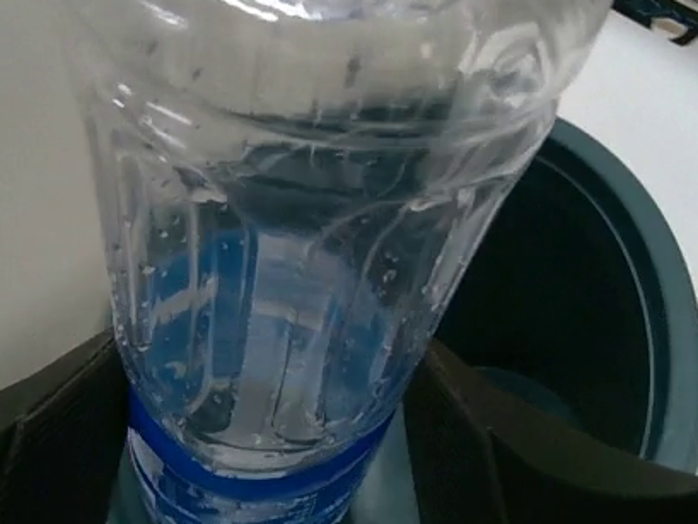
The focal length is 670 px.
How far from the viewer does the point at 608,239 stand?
0.250 m

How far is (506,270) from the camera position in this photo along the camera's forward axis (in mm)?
346

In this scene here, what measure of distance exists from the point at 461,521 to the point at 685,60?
547 millimetres

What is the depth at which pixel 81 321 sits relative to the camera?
0.639m

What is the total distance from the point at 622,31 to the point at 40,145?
0.484 meters

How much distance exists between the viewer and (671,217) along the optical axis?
48.6cm

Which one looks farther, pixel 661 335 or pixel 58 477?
pixel 661 335

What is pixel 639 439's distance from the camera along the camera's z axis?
211 mm

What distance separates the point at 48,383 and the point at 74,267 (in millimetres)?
520

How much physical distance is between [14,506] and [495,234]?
0.900 feet

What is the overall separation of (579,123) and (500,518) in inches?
20.38

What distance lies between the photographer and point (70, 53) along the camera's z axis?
44.9 centimetres

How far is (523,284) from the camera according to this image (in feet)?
1.127

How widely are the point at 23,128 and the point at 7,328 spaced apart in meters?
0.216

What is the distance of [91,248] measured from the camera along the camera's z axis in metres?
0.579

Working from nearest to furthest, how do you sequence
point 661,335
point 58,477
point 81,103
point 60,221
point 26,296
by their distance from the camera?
point 58,477 → point 661,335 → point 81,103 → point 60,221 → point 26,296

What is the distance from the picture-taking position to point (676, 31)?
0.562m

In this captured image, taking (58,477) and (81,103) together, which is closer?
(58,477)

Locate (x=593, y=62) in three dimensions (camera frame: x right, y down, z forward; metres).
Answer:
(0.204, -0.167, 0.577)

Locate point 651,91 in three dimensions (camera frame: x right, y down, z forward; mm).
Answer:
(236, -134, 543)

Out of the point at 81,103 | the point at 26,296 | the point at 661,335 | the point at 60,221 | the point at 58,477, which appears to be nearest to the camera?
the point at 58,477

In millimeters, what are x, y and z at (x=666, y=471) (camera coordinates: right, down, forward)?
(35, 23, 77)
